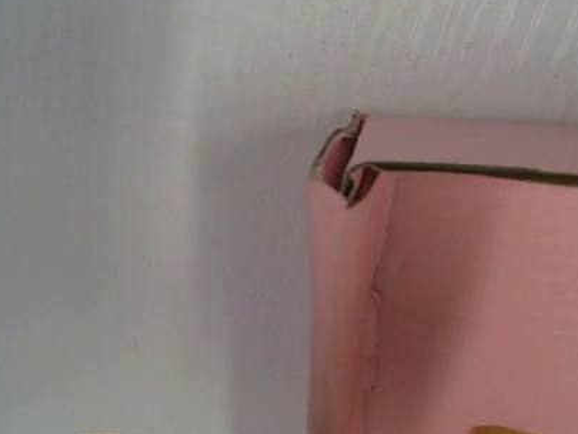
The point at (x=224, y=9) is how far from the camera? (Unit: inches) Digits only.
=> 4.1
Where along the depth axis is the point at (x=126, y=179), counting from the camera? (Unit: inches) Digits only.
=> 4.7
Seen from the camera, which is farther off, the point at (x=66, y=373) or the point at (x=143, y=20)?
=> point at (x=66, y=373)
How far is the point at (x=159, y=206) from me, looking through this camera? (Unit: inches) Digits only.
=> 4.8
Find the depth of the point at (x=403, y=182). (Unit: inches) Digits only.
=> 4.1
